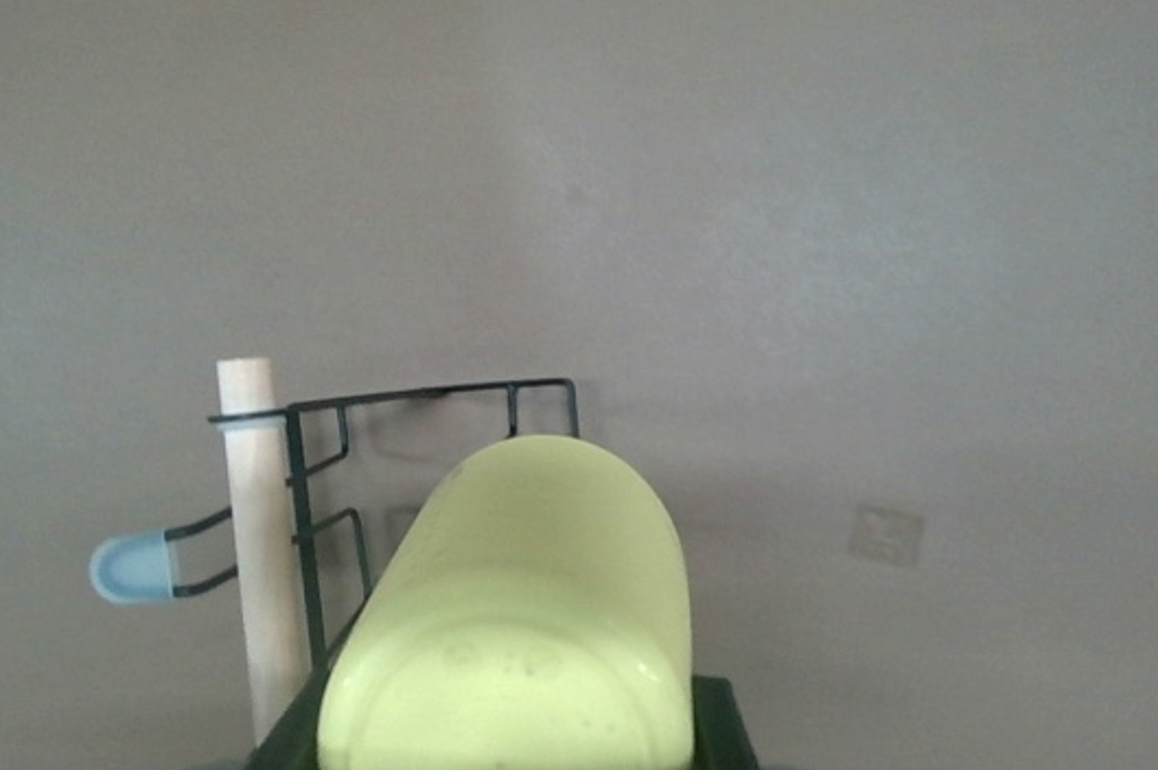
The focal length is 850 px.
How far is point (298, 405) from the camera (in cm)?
38.2
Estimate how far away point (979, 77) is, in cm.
35.1
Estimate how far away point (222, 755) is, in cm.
40.2
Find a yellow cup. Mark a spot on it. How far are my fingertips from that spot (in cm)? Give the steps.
Where the fingertips would meet: at (525, 716), depth ≈ 16.4 cm
Yellow cup: at (504, 722), depth ≈ 11.6 cm
Forward = object depth − fingertip depth = 11.6 − 16.4 = -4.8 cm
Right of the fingertips ≈ 0.0 cm
Down from the fingertips ≈ -1.6 cm
Total distance = √(forward² + right² + down²) = √((-4.8)² + 0.0² + (-1.6)²) = 5.1 cm
